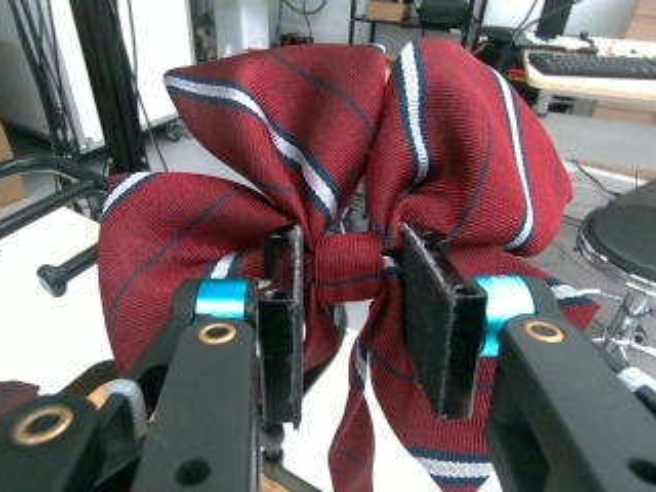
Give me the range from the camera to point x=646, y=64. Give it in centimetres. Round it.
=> Roughly 113 centimetres from the viewpoint.
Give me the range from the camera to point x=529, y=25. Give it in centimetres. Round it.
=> Roughly 143 centimetres from the viewpoint.
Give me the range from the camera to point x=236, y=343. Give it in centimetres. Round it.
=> Roughly 6 centimetres from the viewpoint.
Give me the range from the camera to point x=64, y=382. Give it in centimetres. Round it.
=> Roughly 32 centimetres from the viewpoint.
